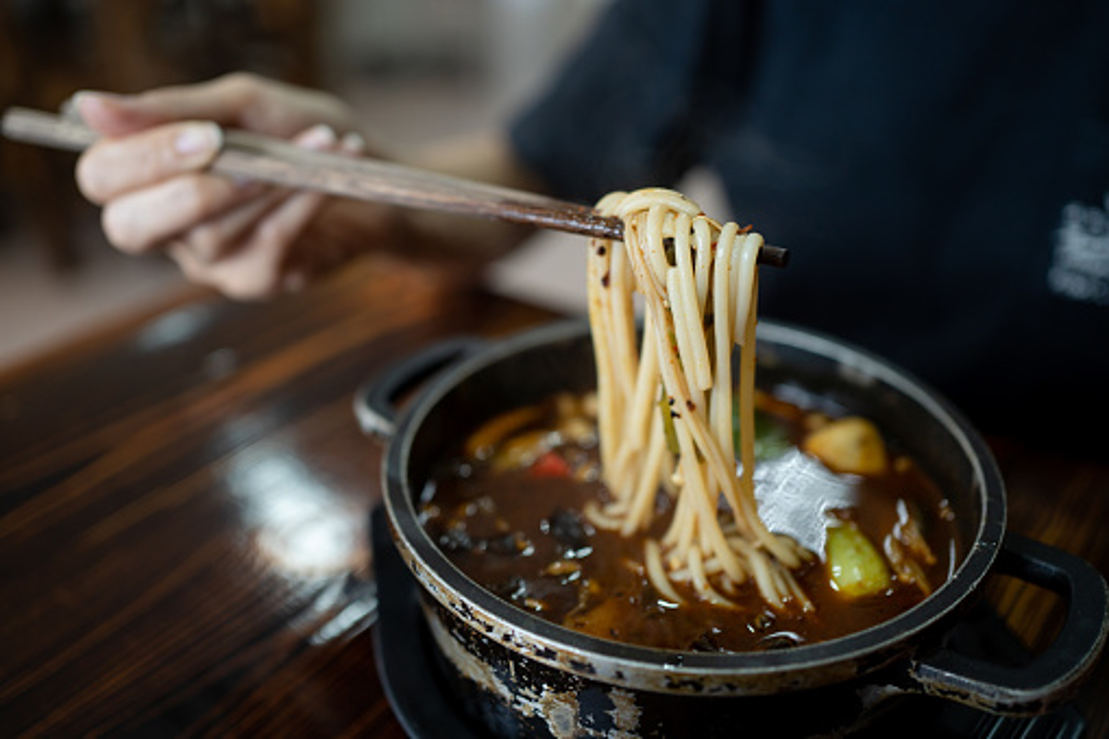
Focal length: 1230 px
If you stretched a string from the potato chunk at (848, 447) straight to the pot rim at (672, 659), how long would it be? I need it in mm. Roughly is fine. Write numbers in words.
One hundred fifty-one millimetres
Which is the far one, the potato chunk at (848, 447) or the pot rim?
The potato chunk
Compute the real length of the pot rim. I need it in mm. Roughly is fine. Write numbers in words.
One hundred sixty-six millimetres
